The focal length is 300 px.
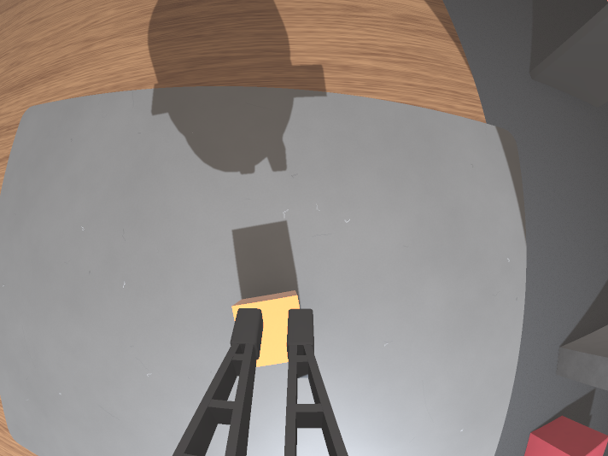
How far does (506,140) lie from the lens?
7.03 inches

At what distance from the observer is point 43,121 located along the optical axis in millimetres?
160

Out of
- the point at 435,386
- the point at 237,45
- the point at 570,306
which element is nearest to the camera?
the point at 435,386

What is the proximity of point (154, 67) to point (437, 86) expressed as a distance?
0.667ft

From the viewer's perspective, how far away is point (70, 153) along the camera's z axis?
0.158m

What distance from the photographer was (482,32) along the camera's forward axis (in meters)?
1.082

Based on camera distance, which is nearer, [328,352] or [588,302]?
[328,352]

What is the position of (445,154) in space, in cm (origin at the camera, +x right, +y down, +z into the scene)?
(9.2, -4.8, 17.2)

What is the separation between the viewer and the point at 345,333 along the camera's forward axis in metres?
0.154

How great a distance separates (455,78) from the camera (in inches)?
7.20

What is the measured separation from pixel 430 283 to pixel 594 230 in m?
1.616

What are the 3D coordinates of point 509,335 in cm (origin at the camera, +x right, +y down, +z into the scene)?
(14.0, 7.3, 15.9)

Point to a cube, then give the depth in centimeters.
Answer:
(272, 324), 12.4 centimeters

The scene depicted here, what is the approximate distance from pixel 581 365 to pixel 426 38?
1372 mm

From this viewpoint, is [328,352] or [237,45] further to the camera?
[237,45]

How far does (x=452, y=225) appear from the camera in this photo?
0.166 metres

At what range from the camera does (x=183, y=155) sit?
0.531 ft

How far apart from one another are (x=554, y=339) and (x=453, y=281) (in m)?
1.310
